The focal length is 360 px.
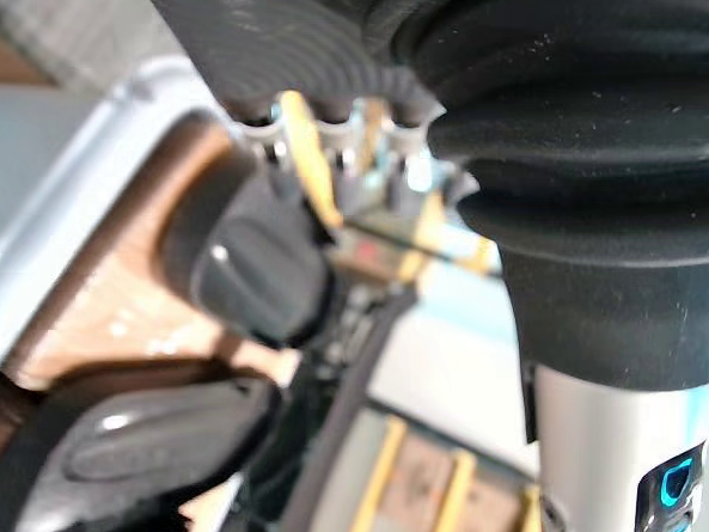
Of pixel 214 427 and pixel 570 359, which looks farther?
pixel 214 427

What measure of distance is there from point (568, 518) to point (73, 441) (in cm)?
26.5

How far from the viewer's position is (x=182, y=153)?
0.254m

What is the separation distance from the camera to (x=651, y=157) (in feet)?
0.170

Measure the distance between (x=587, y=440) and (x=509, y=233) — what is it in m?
0.053

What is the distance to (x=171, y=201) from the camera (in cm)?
25.0

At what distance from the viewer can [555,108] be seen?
5.3 cm

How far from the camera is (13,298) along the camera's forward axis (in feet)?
0.623

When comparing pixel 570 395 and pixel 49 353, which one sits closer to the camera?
pixel 570 395

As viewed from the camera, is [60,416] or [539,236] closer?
[539,236]

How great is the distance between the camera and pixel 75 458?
0.227 metres

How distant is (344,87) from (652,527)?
0.438 feet

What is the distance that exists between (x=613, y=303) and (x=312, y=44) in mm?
80

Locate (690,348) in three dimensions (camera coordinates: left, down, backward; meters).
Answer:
(-0.061, 0.015, -0.066)

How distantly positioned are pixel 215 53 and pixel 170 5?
0.012 m

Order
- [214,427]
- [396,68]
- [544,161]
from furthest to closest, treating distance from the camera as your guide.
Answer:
1. [214,427]
2. [396,68]
3. [544,161]

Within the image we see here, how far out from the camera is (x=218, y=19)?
0.077 m

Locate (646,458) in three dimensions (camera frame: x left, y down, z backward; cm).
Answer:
(-6.2, 4.1, -7.6)

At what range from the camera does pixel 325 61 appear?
86 mm

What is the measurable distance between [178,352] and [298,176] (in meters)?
0.228

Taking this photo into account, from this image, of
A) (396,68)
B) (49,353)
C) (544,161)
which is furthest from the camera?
(49,353)

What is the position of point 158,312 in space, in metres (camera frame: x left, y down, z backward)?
(0.146, 0.035, -0.270)

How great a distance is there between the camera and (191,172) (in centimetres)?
25.7
